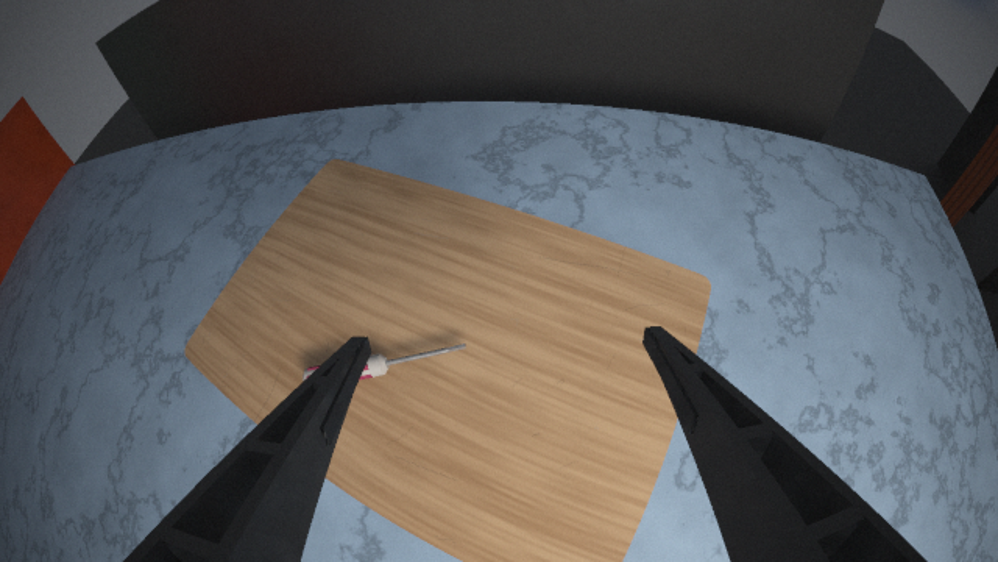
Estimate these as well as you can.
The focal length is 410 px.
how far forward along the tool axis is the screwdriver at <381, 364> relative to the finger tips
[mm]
Approx. 77mm.
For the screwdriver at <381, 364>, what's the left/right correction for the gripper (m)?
Looks like 0.07m left.
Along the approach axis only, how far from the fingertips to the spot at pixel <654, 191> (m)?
Looks like 0.19m.
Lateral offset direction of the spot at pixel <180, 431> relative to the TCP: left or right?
That's left.
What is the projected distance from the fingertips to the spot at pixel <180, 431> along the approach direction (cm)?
The spot at pixel <180, 431> is 5cm ahead.
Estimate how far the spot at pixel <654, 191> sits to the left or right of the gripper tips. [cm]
12cm right to line up with the spot at pixel <654, 191>.
